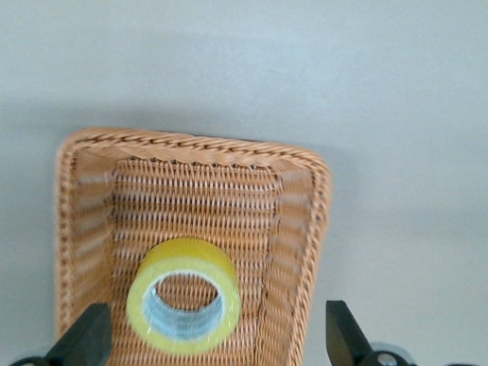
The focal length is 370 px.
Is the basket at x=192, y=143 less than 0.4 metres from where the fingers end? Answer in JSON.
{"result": true}
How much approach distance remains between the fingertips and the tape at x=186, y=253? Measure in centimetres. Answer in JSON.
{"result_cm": 20}
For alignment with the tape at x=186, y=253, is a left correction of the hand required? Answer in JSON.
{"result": true}
